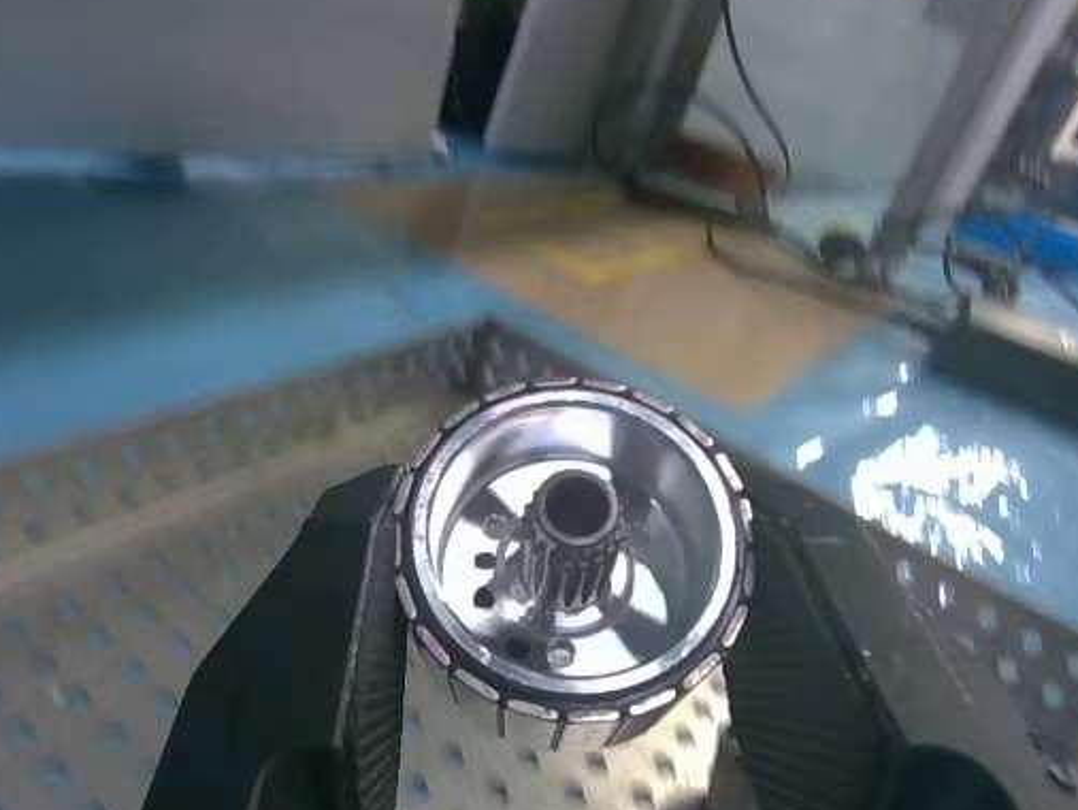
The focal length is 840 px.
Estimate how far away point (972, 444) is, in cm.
50.4
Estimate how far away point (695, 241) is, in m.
0.78
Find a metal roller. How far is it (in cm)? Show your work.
Location: (574, 519)
Endpoints: (566, 382), (579, 746)
Apparent size = sqrt((579 - 566)^2 + (746 - 382)^2) = 364 px
True size ≈ 4.0 cm
Depth = focal length * true size / apparent size = 840 * 4.0 / 364 = 9.2 cm
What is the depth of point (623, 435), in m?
0.10
